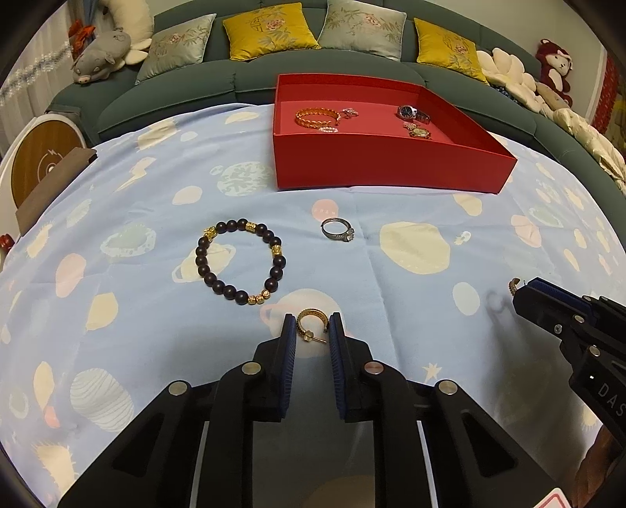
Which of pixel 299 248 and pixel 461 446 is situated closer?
pixel 461 446

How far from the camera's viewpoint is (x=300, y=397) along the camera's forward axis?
0.344ft

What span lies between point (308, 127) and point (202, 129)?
0.482ft

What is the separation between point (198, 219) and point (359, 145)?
133mm

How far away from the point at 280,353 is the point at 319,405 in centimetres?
4.0

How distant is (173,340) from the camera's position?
0.383 ft

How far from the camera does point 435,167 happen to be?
178 millimetres

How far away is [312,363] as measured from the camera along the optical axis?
11.5cm

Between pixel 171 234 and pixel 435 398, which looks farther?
pixel 171 234

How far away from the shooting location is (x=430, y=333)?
4.86 inches

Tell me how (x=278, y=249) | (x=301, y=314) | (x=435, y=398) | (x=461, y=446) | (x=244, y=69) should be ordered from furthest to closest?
(x=244, y=69)
(x=278, y=249)
(x=301, y=314)
(x=435, y=398)
(x=461, y=446)

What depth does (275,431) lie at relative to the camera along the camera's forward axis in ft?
0.31

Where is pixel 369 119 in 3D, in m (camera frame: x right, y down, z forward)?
(0.076, -0.197, 0.286)

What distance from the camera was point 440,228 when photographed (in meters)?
0.17

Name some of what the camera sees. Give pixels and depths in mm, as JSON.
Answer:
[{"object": "red cardboard tray", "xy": [388, 169], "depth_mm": 178}, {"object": "post", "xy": [319, 339], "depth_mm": 122}, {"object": "planet-print blue cloth", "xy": [392, 274], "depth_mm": 146}]

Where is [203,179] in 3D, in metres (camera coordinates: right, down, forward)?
(-0.105, -0.078, 0.202)

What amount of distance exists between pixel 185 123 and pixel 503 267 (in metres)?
0.42

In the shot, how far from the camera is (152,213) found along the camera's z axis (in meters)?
0.17
